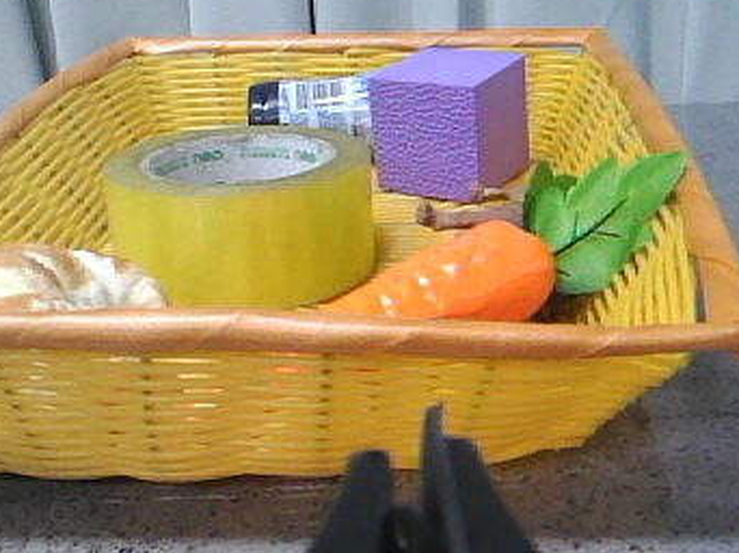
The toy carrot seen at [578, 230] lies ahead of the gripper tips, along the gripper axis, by 0.25 meters.
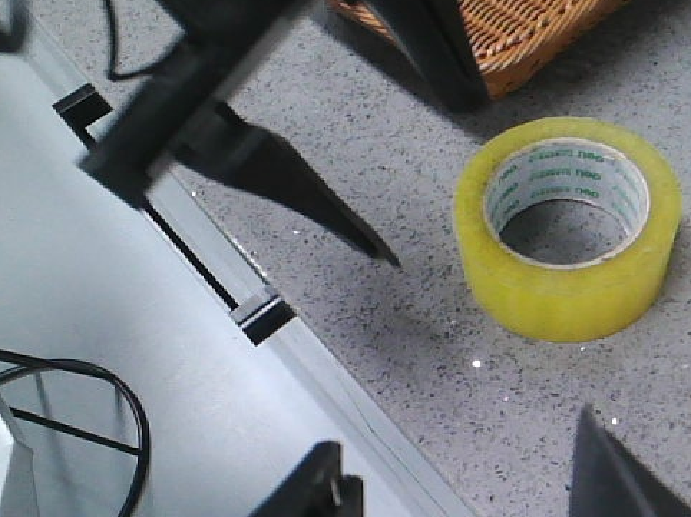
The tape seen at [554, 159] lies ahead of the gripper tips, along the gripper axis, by 0.28 meters.
